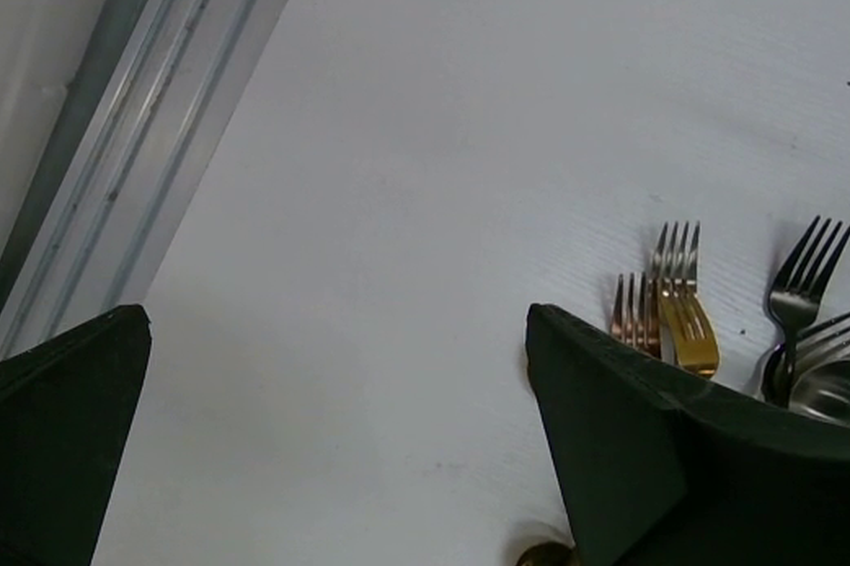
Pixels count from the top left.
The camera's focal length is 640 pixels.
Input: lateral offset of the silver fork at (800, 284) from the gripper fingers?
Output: 9.7 inches to the right
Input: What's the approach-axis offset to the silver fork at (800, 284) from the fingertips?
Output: 4.7 inches
